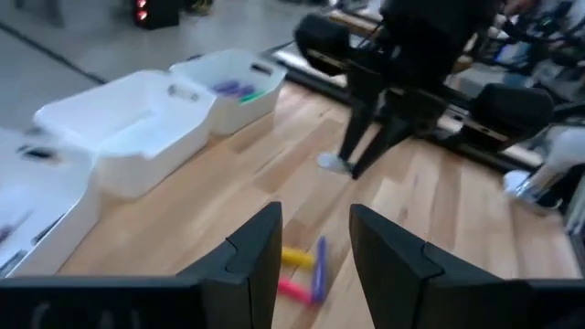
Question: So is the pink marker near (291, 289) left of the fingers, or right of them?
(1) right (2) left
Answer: 2

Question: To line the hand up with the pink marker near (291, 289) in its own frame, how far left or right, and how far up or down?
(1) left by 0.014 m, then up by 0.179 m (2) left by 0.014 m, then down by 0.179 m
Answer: 2

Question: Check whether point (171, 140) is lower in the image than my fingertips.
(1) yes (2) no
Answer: 2

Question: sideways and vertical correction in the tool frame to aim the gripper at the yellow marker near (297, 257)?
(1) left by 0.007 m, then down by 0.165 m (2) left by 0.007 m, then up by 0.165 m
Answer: 1

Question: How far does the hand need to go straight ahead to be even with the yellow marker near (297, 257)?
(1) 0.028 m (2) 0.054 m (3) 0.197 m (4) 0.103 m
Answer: 3

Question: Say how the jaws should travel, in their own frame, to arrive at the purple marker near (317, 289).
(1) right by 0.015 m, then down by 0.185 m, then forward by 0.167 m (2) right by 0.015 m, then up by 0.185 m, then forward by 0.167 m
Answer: 1

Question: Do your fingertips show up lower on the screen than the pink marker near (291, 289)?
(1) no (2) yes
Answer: 1

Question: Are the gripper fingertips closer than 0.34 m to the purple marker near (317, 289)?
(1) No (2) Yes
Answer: 2

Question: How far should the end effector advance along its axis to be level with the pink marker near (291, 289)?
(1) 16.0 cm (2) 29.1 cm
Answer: 1

